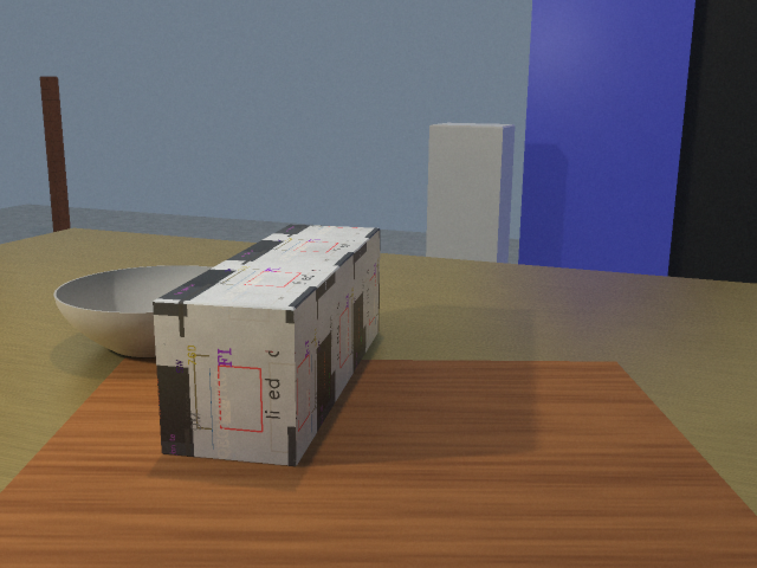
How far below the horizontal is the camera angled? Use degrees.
14

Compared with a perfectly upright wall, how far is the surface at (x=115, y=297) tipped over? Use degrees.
38

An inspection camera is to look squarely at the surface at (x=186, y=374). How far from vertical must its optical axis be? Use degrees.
90

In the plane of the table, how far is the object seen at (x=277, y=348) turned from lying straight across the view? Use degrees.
80

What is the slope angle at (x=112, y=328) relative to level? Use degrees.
62

